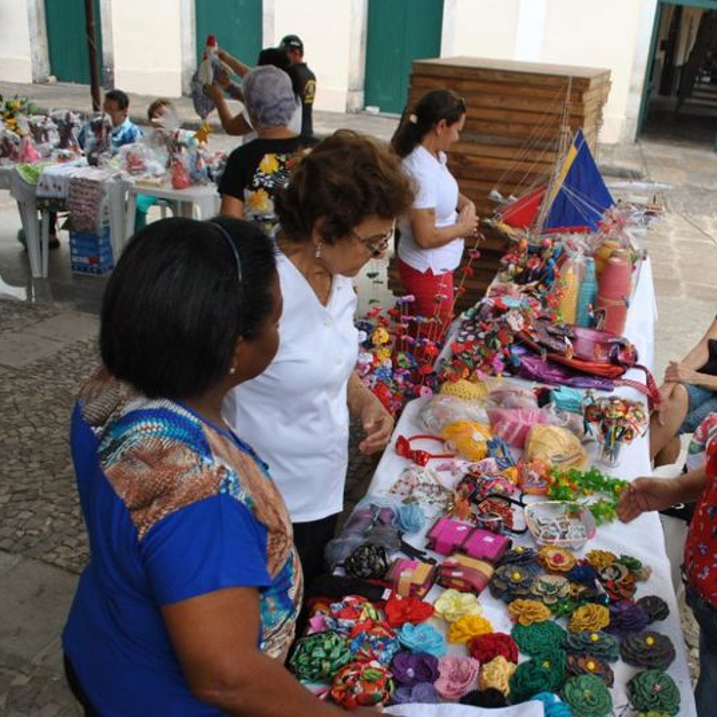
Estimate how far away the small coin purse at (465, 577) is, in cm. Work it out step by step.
Opposite edges: (438, 567), (489, 580)
Actual size ≈ 13.0 cm
Apparent size = √((489 - 438)² + (580 - 567)²) = 53 px
Focal length ≈ 810 px
Distance from the camera = focal length · actual size / apparent size = 810 · 13.0 / 53 = 198.7 cm
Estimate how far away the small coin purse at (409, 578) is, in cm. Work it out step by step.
Opposite edges: (388, 575), (436, 575)
Actual size ≈ 11.7 cm
Apparent size = 436 - 388 = 48 px
Distance from the camera = focal length · actual size / apparent size = 810 · 11.7 / 48 = 197.4 cm
